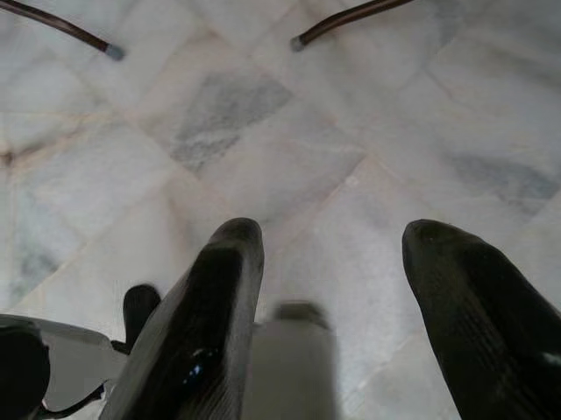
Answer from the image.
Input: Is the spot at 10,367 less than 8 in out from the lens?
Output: No
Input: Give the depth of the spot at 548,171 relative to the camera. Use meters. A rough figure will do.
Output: 0.63 m
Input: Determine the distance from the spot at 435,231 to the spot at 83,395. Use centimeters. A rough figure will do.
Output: 43 cm
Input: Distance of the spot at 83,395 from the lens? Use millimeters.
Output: 379 mm
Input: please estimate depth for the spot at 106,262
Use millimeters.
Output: 667 mm
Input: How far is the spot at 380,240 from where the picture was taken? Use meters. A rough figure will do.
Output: 0.63 m
